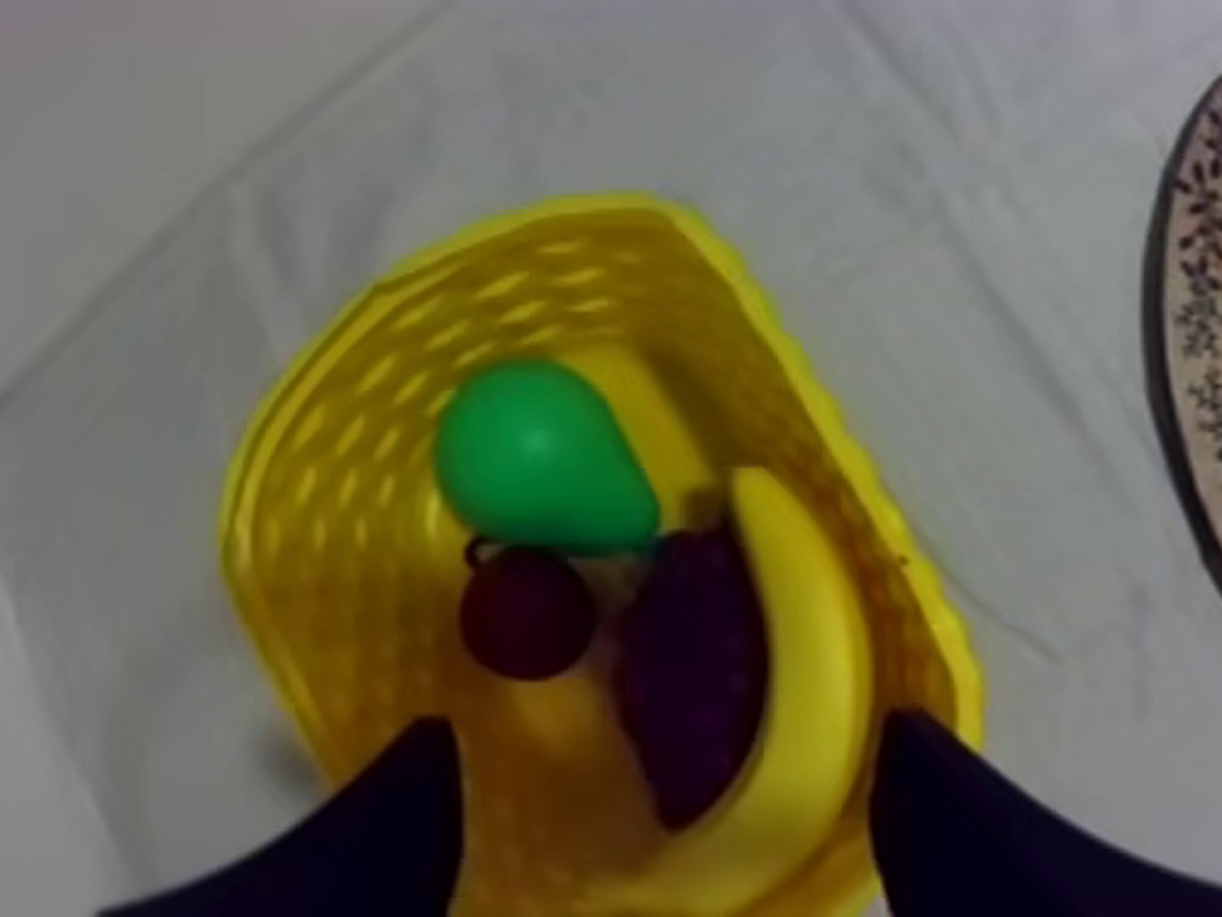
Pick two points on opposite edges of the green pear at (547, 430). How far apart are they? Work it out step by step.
Real size ≈ 6.4 cm
Edge pixels: (547, 362), (547, 547)
Size in the image = 547 − 362 = 185 px
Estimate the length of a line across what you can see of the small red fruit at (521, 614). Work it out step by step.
Real size ≈ 5.2 cm
Edge pixels: (459, 614), (596, 614)
Size in the image = 596 − 459 = 137 px
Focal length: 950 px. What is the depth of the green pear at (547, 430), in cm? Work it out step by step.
Distance from the camera = focal length × real size ÷ size in the image = 950 × 6.4 ÷ 185 = 32.9 cm
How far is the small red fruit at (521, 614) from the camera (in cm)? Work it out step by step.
Distance from the camera = focal length × real size ÷ size in the image = 950 × 5.2 ÷ 137 = 36.1 cm
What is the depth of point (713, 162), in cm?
37.5
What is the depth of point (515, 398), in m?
0.312
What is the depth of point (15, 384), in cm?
45.7
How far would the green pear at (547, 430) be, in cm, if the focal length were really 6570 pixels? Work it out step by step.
Distance from the camera = focal length × real size ÷ size in the image = 6570 × 6.4 ÷ 185 = 227.3 cm
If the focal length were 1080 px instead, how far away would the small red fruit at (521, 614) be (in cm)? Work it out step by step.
Distance from the camera = focal length × real size ÷ size in the image = 1080 × 5.2 ÷ 137 = 41.0 cm
